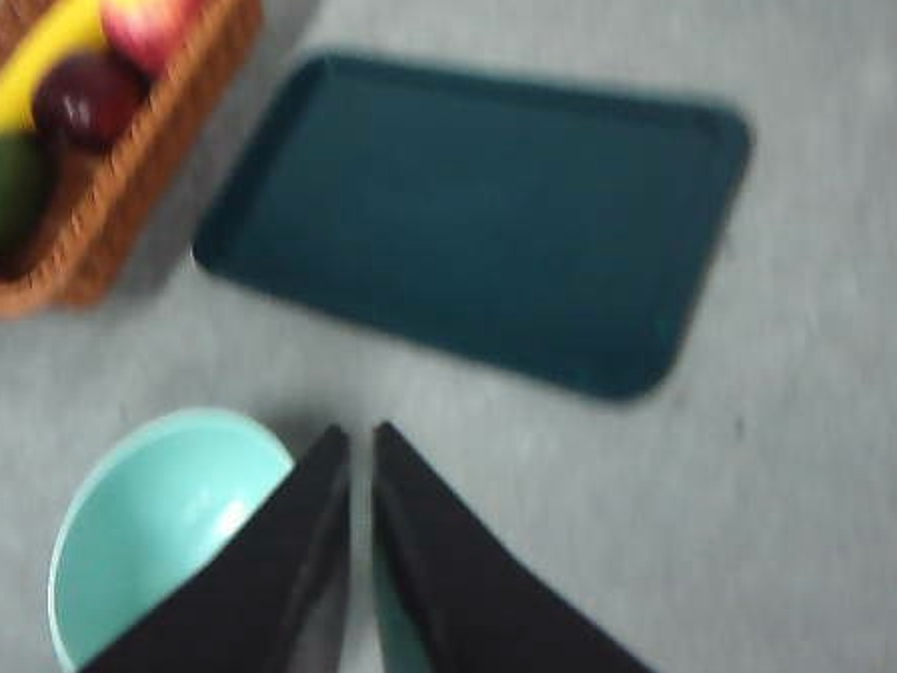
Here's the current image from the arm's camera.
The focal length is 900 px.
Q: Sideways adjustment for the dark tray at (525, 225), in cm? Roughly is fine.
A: 8 to the right
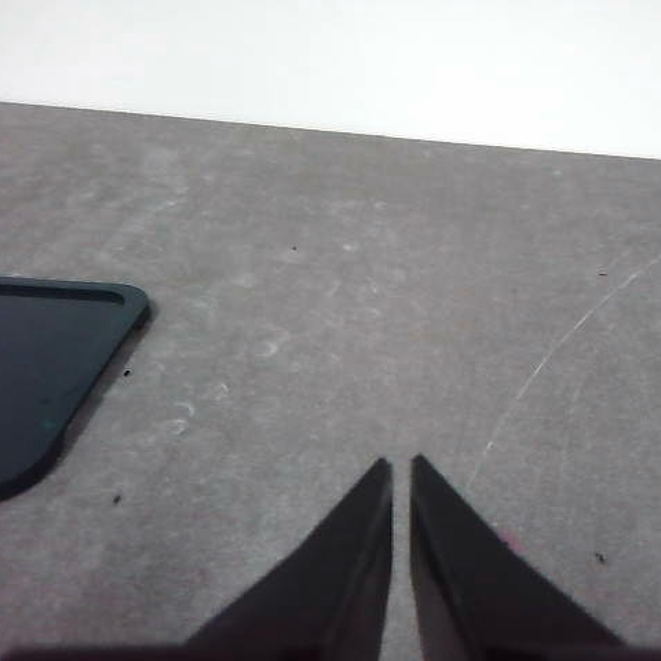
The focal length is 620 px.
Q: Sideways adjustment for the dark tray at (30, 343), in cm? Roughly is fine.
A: 19 to the left
